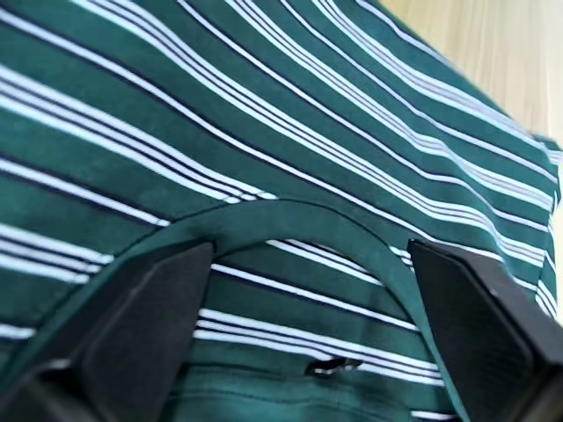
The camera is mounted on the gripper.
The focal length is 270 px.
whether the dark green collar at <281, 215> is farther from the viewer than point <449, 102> no
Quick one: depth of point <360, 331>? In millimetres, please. 113 millimetres
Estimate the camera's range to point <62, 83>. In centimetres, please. 8.3 centimetres
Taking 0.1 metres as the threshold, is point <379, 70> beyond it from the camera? yes
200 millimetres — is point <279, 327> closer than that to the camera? yes
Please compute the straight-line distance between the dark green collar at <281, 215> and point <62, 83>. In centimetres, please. 8.2 centimetres
